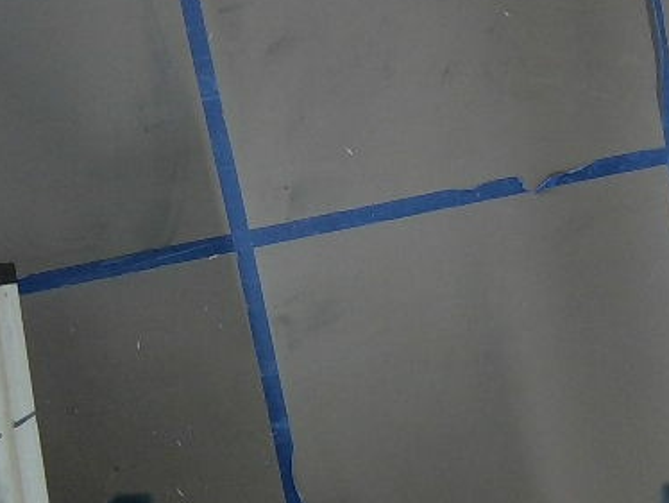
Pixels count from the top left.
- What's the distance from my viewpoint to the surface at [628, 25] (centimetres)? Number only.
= 43.4
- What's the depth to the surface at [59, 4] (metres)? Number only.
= 0.422
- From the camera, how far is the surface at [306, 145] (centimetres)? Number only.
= 43.8
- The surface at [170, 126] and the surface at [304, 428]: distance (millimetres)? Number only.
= 180
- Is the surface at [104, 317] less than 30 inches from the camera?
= Yes
